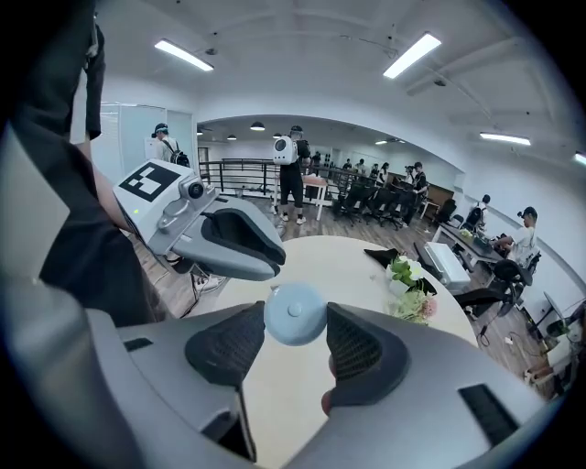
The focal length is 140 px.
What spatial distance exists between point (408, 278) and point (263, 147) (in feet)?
16.431

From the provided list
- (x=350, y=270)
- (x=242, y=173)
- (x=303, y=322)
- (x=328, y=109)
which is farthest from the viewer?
(x=242, y=173)

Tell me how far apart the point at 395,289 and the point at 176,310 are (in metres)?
1.594

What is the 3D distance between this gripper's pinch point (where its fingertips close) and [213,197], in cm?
14.6

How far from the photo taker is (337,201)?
310.4cm

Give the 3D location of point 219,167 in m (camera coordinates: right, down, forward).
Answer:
(-2.135, -1.942, 3.354)

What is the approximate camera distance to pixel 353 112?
227.6 centimetres

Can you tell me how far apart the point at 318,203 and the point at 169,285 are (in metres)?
3.225

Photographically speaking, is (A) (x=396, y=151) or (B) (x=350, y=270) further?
(A) (x=396, y=151)

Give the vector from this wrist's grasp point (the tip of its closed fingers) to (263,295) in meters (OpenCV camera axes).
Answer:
(-0.094, 0.131, 0.301)

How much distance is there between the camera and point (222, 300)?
369 mm

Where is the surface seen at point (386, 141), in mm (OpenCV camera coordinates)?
(3241, -3383, 3830)

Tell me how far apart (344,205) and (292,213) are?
1088 mm

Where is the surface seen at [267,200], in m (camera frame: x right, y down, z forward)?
(-0.720, -0.941, 3.479)

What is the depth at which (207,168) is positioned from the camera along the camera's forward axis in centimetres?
341.1

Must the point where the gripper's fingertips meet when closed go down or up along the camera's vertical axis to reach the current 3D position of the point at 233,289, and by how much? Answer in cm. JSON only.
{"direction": "down", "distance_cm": 11.9}

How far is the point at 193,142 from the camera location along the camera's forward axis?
8.099 ft

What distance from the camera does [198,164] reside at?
289.0 cm

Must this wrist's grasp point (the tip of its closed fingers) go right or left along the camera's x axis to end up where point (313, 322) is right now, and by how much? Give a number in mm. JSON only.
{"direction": "right", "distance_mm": 21}

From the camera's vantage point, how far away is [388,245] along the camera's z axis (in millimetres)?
2262

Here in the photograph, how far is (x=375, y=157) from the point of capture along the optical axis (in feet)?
13.832

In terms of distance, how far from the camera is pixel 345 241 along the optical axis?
749mm

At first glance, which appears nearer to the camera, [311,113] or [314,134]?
[311,113]

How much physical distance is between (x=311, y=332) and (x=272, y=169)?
370.4 centimetres

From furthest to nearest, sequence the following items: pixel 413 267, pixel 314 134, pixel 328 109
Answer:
pixel 314 134 > pixel 328 109 > pixel 413 267

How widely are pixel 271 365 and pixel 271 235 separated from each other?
0.310 meters

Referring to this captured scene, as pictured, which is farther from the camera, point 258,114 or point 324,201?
point 324,201
